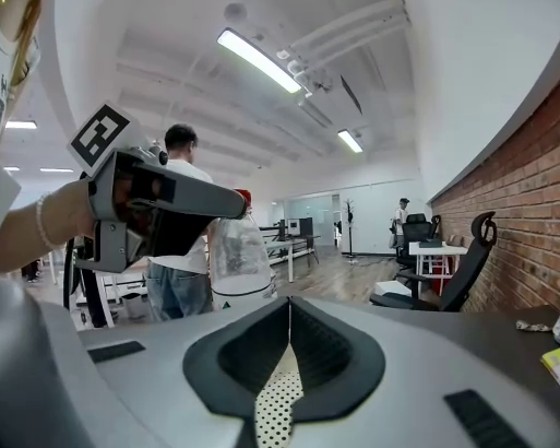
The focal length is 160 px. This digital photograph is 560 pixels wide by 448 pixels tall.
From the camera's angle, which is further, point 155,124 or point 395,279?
point 155,124

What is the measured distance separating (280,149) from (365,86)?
3.39 metres

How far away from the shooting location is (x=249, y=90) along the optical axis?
2.40 meters

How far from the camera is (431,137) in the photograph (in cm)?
149.8

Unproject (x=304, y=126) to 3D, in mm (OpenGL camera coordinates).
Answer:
(572, 2416, -3652)

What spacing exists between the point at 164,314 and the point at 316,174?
555.4 cm

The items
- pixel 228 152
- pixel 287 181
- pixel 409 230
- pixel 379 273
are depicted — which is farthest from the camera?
pixel 287 181

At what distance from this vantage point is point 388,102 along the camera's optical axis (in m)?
2.19

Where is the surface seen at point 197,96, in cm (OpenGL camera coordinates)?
(-154.0, 226.9, -235.3)

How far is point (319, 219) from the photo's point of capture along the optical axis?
541.4cm

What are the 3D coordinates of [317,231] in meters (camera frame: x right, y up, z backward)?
(1.251, -0.246, -5.457)

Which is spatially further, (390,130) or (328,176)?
(328,176)

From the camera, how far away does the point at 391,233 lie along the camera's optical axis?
3.93 metres

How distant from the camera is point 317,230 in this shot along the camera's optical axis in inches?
214.82

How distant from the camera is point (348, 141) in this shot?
3212mm

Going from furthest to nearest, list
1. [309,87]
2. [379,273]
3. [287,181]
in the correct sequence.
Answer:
[287,181], [379,273], [309,87]

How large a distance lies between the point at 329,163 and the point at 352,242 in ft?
8.79

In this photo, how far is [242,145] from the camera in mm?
4692

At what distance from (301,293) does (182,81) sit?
3958mm

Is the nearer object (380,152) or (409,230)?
(409,230)

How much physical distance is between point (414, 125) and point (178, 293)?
4679 mm

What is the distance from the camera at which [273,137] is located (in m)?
4.38

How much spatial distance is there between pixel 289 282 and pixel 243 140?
376.0 centimetres
